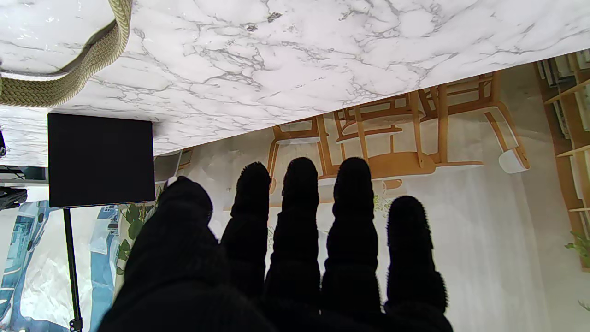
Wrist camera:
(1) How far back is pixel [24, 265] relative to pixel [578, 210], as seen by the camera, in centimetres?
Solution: 151.0 cm
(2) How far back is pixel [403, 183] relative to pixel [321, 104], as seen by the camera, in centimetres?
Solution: 13.7 cm
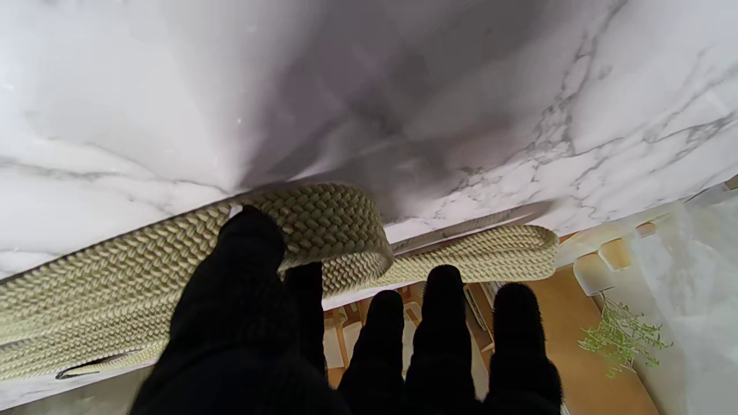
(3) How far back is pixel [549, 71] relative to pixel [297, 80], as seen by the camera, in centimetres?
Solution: 2.3 cm
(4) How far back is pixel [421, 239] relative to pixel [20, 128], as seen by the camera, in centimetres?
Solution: 16.7 cm
